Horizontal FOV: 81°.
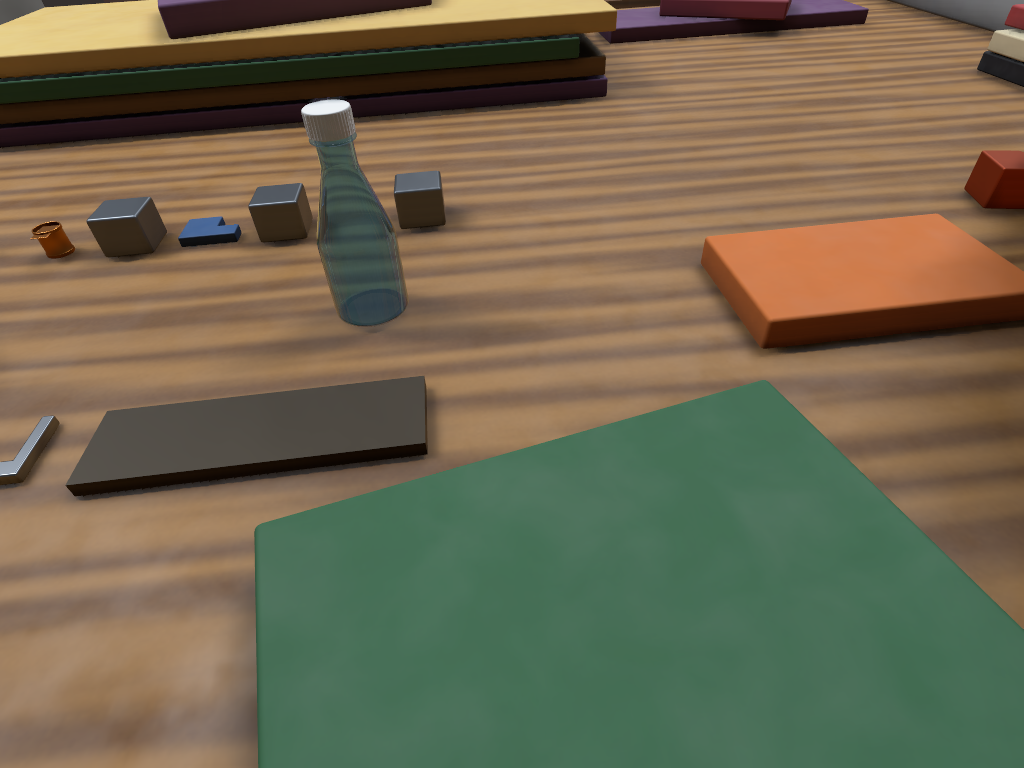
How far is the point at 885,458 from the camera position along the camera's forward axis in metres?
0.33

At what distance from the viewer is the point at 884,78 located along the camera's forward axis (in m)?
0.85

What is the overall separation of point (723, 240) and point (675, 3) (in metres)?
0.85

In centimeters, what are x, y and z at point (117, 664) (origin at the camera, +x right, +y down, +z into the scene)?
(-17.5, 12.5, 26.4)

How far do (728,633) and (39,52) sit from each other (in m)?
0.97

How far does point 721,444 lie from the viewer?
0.980 ft

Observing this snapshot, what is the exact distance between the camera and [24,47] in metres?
0.75

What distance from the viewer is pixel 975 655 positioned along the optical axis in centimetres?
21.7

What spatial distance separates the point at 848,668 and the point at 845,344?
0.839ft

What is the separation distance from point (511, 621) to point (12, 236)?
65.5cm

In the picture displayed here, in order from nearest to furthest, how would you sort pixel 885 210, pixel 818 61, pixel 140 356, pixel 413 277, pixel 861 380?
pixel 861 380
pixel 140 356
pixel 413 277
pixel 885 210
pixel 818 61

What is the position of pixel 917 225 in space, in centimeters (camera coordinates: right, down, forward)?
(32.6, -12.8, 47.8)

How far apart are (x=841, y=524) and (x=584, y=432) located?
123 mm

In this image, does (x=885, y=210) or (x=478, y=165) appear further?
(x=478, y=165)

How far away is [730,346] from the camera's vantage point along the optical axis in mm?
412

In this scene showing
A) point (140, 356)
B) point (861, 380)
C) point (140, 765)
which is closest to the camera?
point (140, 765)

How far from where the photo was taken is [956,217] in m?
0.54

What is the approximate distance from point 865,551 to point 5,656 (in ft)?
1.25

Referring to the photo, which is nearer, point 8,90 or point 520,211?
point 520,211

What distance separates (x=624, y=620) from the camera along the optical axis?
0.23 metres

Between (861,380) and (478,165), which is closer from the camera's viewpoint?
(861,380)

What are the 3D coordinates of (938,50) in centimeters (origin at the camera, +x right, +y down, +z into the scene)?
(67.7, -52.9, 94.3)

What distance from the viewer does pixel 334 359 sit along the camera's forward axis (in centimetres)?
42.0
